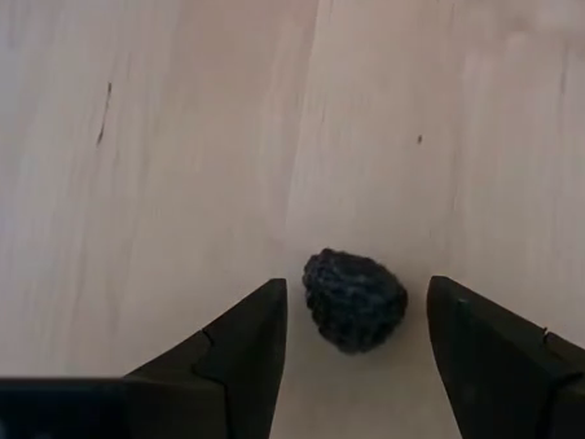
Query: Can you tell how far the spot at (267,131) is from the camera?
A: 291 mm
B: 432 mm
C: 132 mm
D: 196 mm
Result: C
Query: which one closer to camera, the spot at (118,302) or the dark bumpy berry at (355,298)?
A: the dark bumpy berry at (355,298)
B: the spot at (118,302)
Result: A
Query: Calculate the distance from the dark bumpy berry at (355,298) to the spot at (102,187).
A: 63 mm
B: 44 mm
C: 90 mm
D: 128 mm
Result: C
Query: What's the camera's distance to the spot at (324,267)?
A: 31 mm
B: 57 mm
C: 105 mm
D: 194 mm
Result: C
Query: Which object, the spot at (102,187) or the spot at (419,427), has more distance to the camera?
A: the spot at (419,427)
B: the spot at (102,187)
Result: B
Query: Is the spot at (209,329) less than 200 mm away from where the picture was taken?
A: No
B: Yes
Result: B
Query: What depth does the camera see the spot at (554,123) at?
A: 71 mm
B: 118 mm
Result: B
Query: Tell me how far it is between the spot at (419,427) and the spot at (554,123).
A: 60 mm
B: 94 mm
Result: B
